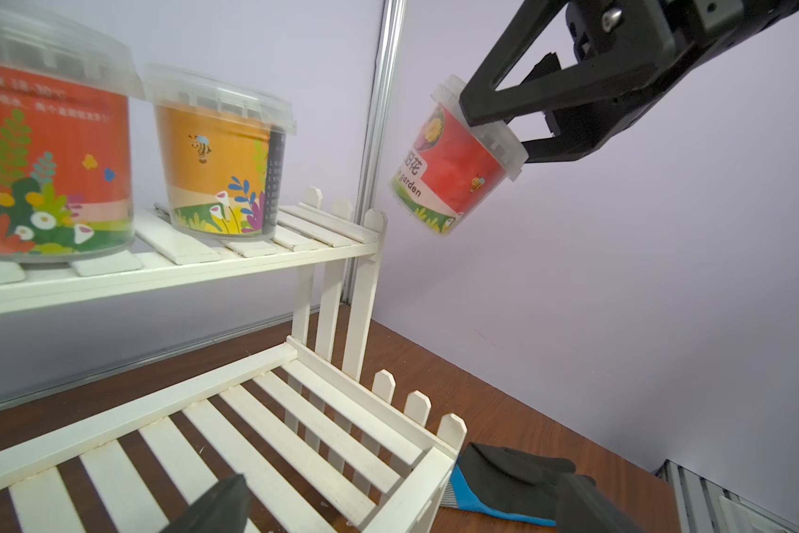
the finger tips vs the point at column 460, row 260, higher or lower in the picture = lower
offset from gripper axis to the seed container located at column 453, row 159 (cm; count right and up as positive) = [3.5, 7.6]
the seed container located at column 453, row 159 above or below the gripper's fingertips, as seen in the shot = above
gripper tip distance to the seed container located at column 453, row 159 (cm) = 15.5
